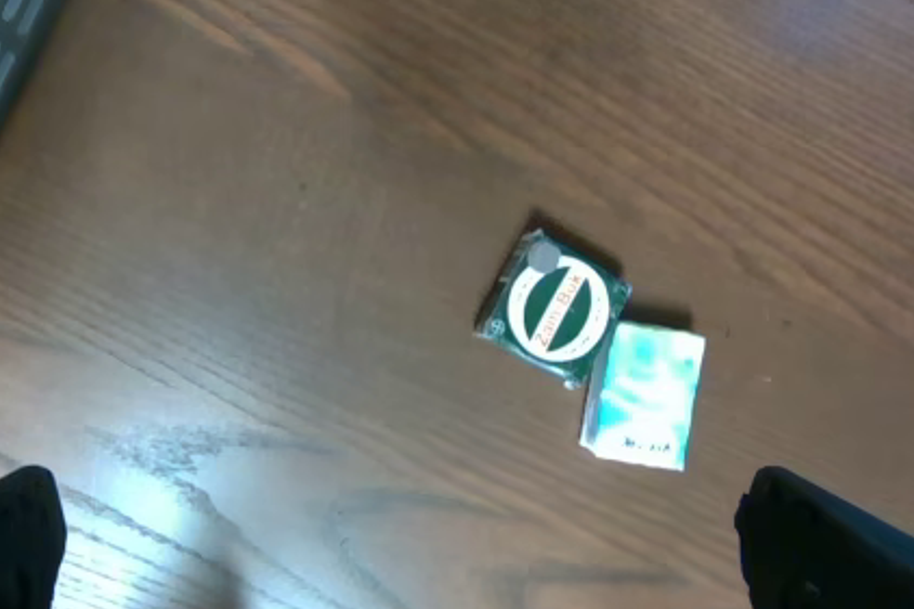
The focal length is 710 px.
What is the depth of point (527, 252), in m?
0.38
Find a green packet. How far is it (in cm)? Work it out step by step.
Pixel: (637, 419)
Edges: (630, 463), (653, 328)
Size in the image = √((653 − 630)² + (463 − 328)²) = 137 px
Physical size ≈ 7.3 cm
Depth = focal length × physical size ÷ size in the image = 710 × 7.3 ÷ 137 = 37.8 cm
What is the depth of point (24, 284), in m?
0.37
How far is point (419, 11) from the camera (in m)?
0.40
